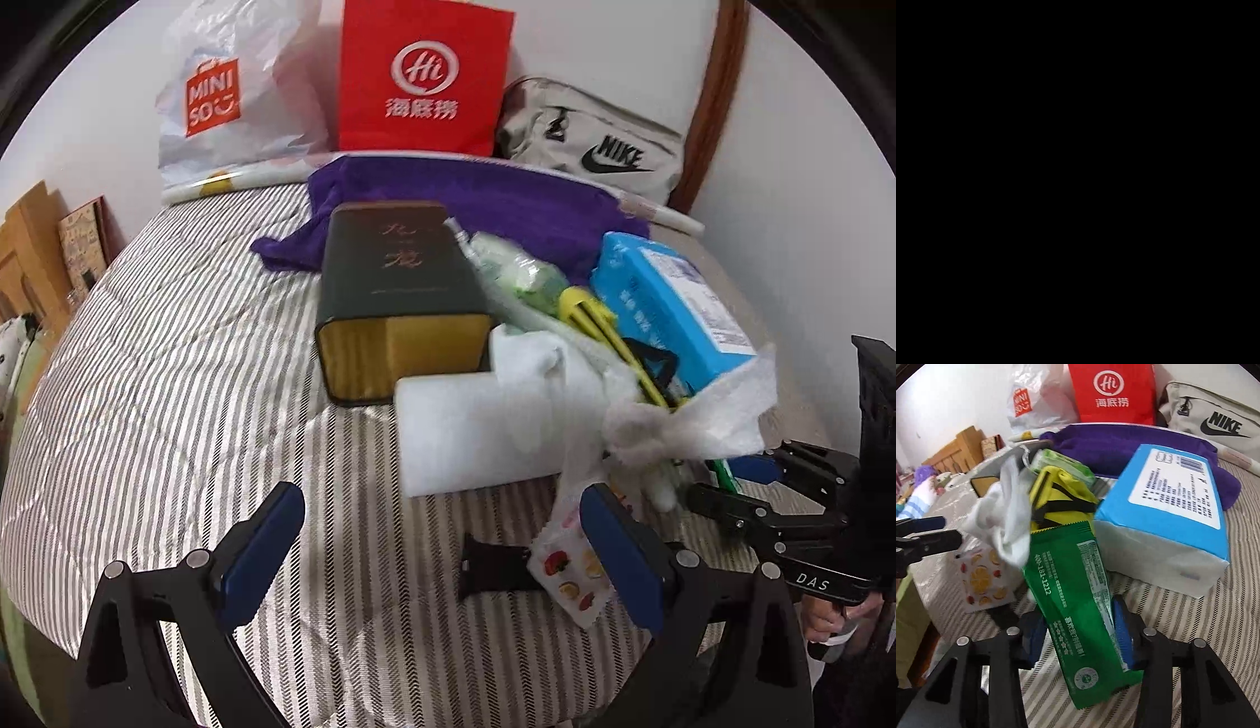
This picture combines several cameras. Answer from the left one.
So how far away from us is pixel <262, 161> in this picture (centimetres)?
32.8

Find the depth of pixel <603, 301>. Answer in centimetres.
26.6

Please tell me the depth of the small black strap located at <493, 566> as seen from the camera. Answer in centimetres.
14.0

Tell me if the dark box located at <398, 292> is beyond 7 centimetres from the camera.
yes

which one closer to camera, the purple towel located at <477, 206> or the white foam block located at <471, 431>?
white foam block

